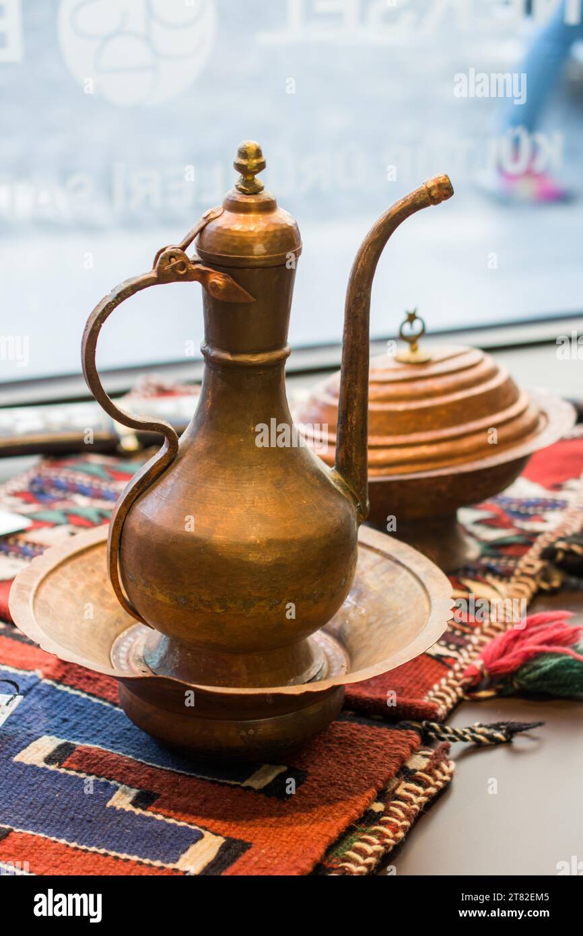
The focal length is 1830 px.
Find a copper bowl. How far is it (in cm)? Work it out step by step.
Location: (234, 714)
Opposite edges: (17, 624), (429, 647)
Apparent size = √((429 - 17)² + (647 - 624)²) = 413 px
True size ≈ 26.7 cm
Depth = focal length × true size / apparent size = 1830 × 26.7 / 413 = 118.3 cm
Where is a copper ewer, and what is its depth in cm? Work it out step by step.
Location: (227, 489)
Opposite edges: (213, 746), (260, 151)
Apparent size = √((260 - 213)² + (746 - 151)²) = 597 px
True size ≈ 36.5 cm
Depth = focal length × true size / apparent size = 1830 × 36.5 / 597 = 111.9 cm
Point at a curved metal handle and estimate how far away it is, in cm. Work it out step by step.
Location: (168, 450)
Opposite edges: (121, 605), (211, 211)
Apparent size = √((211 - 121)² + (605 - 211)²) = 404 px
True size ≈ 24.2 cm
Depth = focal length × true size / apparent size = 1830 × 24.2 / 404 = 109.6 cm
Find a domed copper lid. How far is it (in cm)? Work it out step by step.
Location: (432, 412)
Opposite edges: (297, 417), (537, 406)
Apparent size = √((537 - 297)² + (417 - 406)²) = 240 px
True size ≈ 19.2 cm
Depth = focal length × true size / apparent size = 1830 × 19.2 / 240 = 146.4 cm
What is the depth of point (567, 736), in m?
1.250
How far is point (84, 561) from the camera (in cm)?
125.6
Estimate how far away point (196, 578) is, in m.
1.103
